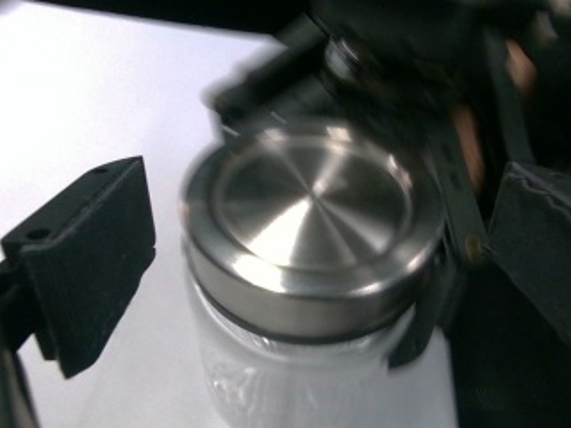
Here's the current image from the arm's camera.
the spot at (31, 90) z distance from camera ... 0.391 m
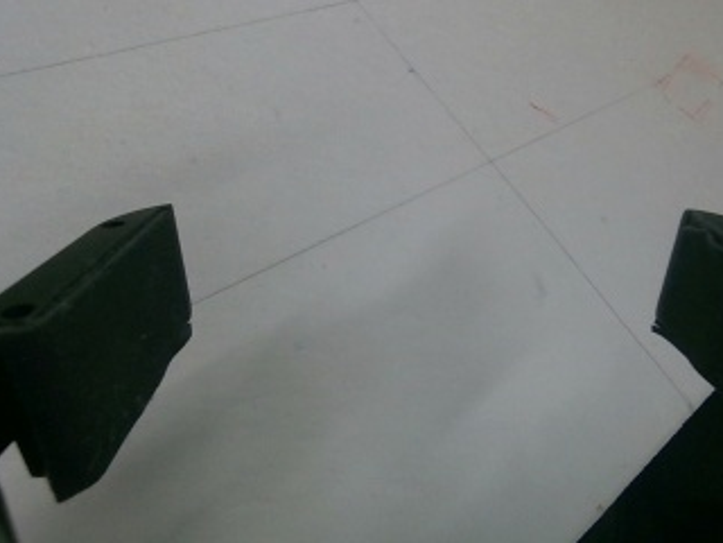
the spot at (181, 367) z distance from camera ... 0.126 m
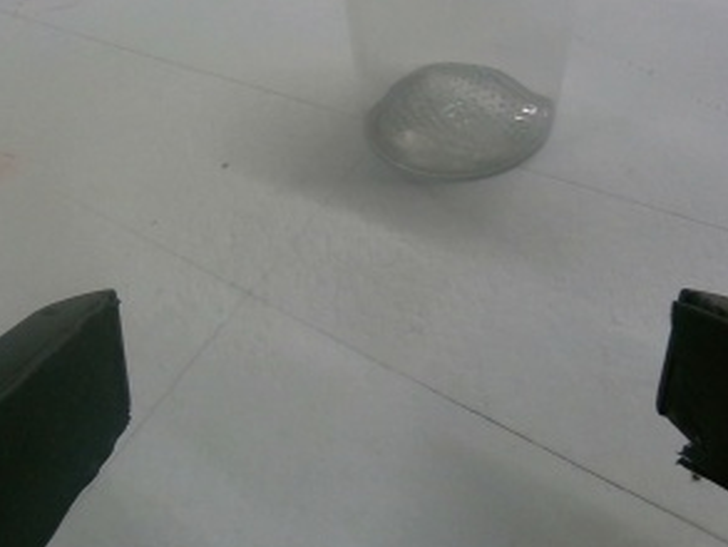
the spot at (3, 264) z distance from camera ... 0.206 m
